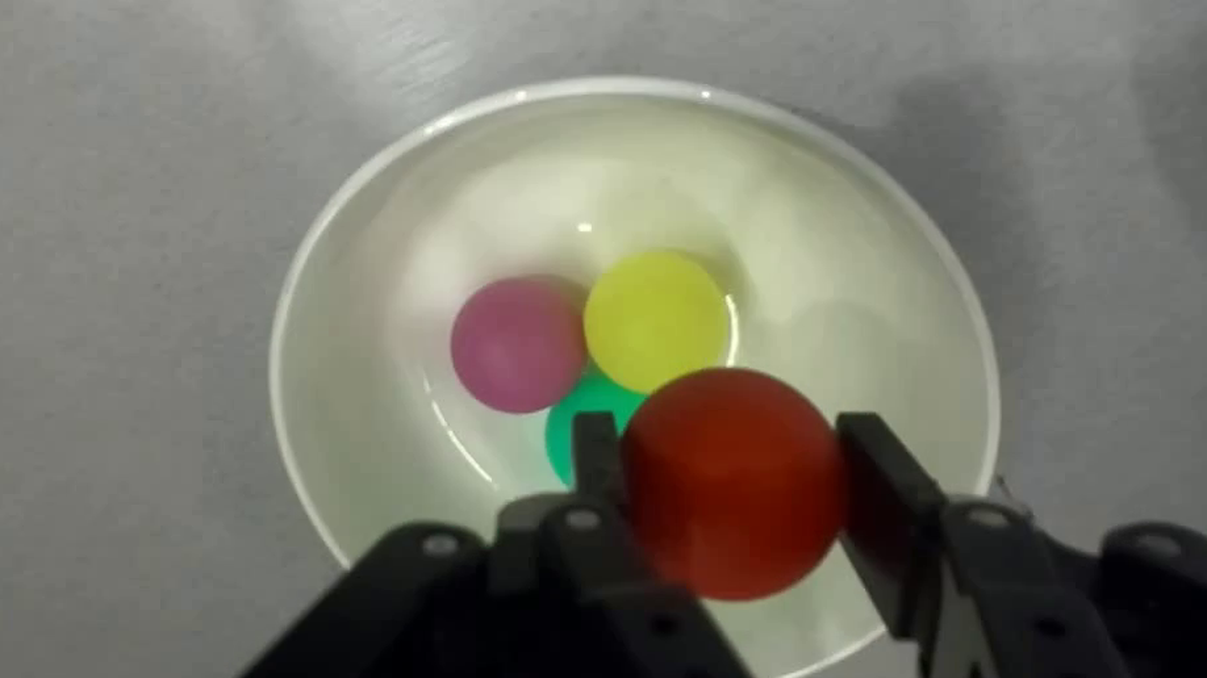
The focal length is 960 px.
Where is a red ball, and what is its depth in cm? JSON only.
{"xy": [735, 492], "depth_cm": 15.0}
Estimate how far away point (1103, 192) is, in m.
0.265
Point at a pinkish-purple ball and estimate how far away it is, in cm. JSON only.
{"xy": [520, 343], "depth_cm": 26.6}
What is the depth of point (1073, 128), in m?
0.259
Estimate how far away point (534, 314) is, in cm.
26.7
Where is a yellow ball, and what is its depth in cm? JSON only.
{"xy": [656, 321], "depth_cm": 26.2}
